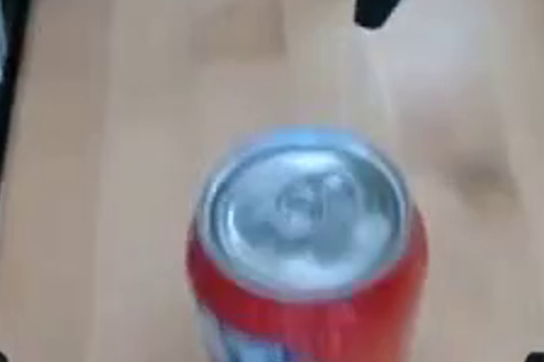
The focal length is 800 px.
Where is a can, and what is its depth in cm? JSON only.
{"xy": [307, 244], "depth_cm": 20.2}
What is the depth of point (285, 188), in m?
0.212
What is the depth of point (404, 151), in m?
0.367
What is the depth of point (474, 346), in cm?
31.1
